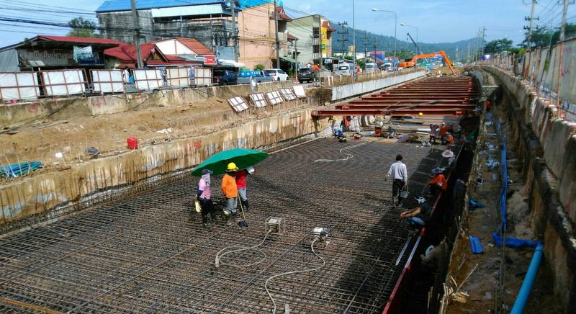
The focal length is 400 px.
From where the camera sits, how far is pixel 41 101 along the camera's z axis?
14.3 meters

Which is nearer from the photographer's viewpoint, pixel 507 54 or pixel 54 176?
pixel 54 176

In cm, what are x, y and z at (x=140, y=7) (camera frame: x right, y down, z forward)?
(-1738, -1764, 4688)

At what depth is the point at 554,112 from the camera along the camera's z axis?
7.39 meters

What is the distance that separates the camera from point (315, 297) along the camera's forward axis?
6.20m

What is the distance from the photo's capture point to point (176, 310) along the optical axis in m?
5.88

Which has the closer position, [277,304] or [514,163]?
[277,304]

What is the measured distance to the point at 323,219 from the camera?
936 centimetres

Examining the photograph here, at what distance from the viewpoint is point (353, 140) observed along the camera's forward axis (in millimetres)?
21562

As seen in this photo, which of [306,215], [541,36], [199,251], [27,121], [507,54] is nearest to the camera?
[199,251]

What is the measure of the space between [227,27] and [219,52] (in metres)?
4.34

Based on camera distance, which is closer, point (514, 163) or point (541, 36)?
point (514, 163)

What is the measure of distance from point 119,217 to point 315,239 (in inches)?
199

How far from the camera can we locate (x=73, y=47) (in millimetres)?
23969

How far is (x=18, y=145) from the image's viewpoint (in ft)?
39.4

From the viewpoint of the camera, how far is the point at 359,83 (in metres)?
33.7

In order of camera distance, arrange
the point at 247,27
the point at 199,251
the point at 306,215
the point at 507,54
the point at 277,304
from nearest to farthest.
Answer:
the point at 277,304 < the point at 199,251 < the point at 306,215 < the point at 507,54 < the point at 247,27

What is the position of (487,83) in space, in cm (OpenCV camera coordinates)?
(1559, -576, 3098)

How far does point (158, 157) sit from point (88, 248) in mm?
5221

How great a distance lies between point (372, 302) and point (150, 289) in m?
3.54

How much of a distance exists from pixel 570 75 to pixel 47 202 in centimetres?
1154

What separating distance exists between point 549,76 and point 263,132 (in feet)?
37.1

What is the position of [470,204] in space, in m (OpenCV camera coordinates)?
(3.75, 0.97, 8.16)
